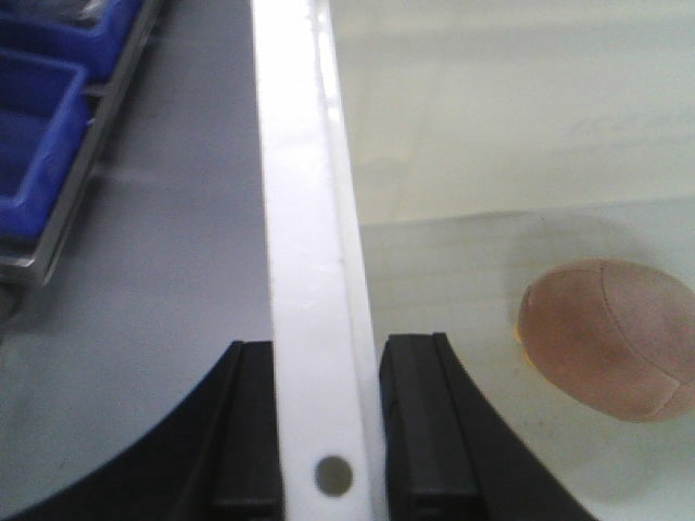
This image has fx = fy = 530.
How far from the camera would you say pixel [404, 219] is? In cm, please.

It's roughly 34.5 cm from the lens.

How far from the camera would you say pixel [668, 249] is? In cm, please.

It's roughly 34.1 cm from the lens.

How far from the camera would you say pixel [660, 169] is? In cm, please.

It's roughly 32.5 cm from the lens.

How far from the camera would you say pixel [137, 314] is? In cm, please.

It's roughly 124.1 cm from the lens.

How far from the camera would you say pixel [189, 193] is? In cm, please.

It's roughly 121.8 cm from the lens.

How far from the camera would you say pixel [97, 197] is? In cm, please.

It's roughly 103.6 cm from the lens.

